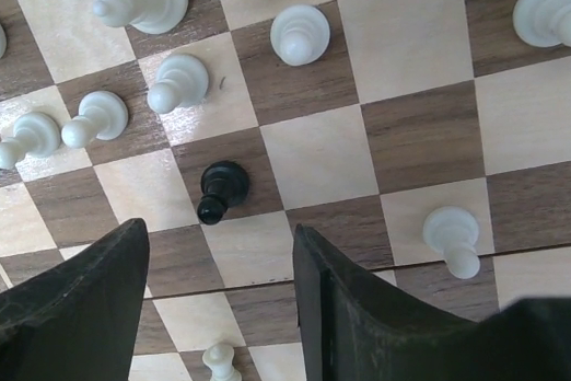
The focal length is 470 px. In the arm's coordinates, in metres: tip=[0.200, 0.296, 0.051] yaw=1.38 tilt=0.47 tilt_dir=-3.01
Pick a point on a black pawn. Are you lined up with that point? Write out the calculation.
Black pawn: pixel (223, 181)
Spot straight below the gripper: (226, 212)
Offset right in the picture ≈ 0.002 m
Offset up in the picture ≈ 0.016 m
Picture right, in the arm's axes = (cos(yaw), sin(yaw)) = (cos(1.38), sin(1.38)) = (0.190, 0.982)
Picture up, in the arm's axes = (-sin(yaw), cos(yaw)) = (-0.982, 0.190)
Move = offset right × picture right + offset up × picture up = 0.002 × (0.190, 0.982) + 0.016 × (-0.982, 0.190) = (-0.015, 0.005) m
Goal = tip + move = (0.200, 0.296) + (-0.015, 0.005) = (0.185, 0.301) m
Length of the move = √((-0.015)² + 0.005²) = 0.016 m
Lined up (within 0.02 m)? 0.016 < 0.02, so yes
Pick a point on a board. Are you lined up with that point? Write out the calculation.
Board: pixel (440, 115)
Spot straight below the gripper: (226, 212)
Offset right in the picture ≈ 0.064 m
Offset up in the picture ≈ 0.038 m
Picture right, in the arm's axes = (cos(yaw), sin(yaw)) = (cos(1.38), sin(1.38)) = (0.190, 0.982)
Picture up, in the arm's axes = (-sin(yaw), cos(yaw)) = (-0.982, 0.190)
Move = offset right × picture right + offset up × picture up = 0.064 × (0.190, 0.982) + 0.038 × (-0.982, 0.190) = (-0.025, 0.070) m
Goal = tip + move = (0.200, 0.296) + (-0.025, 0.070) = (0.175, 0.366) m
Length of the move = √((-0.025)² + 0.070²) = 0.074 m
Lined up (within 0.02 m)? 0.074 ≥ 0.02, so no
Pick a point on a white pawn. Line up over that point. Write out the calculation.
White pawn: pixel (556, 19)
Spot straight below the gripper: (226, 212)
Offset right in the picture ≈ 0.080 m
Offset up in the picture ≈ 0.066 m
Picture right, in the arm's axes = (cos(yaw), sin(yaw)) = (cos(1.38), sin(1.38)) = (0.190, 0.982)
Picture up, in the arm's axes = (-sin(yaw), cos(yaw)) = (-0.982, 0.190)
Move = offset right × picture right + offset up × picture up = 0.080 × (0.190, 0.982) + 0.066 × (-0.982, 0.190) = (-0.050, 0.091) m
Goal = tip + move = (0.200, 0.296) + (-0.050, 0.091) = (0.150, 0.387) m
Length of the move = √((-0.050)² + 0.091²) = 0.104 m
Lined up before the move (within 0.02 m)? 0.104 ≥ 0.02, so no
